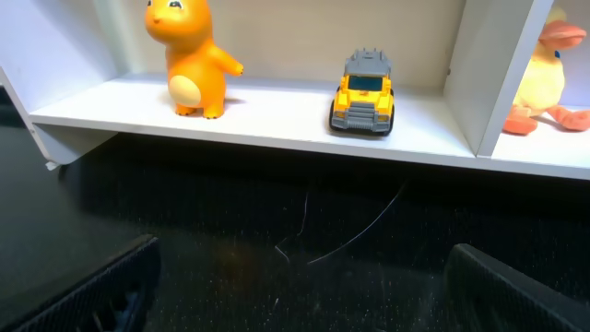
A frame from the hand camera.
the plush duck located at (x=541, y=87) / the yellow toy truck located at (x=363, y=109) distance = 18.6cm
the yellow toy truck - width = 5.3cm
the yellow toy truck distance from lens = 28.0cm
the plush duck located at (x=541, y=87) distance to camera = 29.7cm
